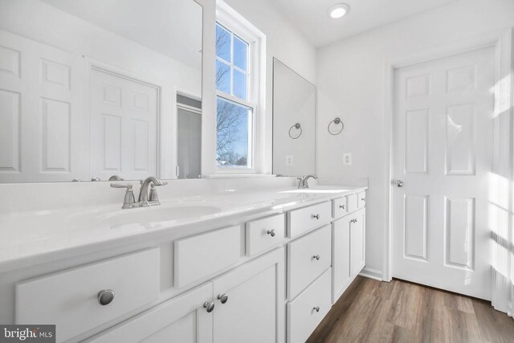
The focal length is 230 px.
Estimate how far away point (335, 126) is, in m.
2.44
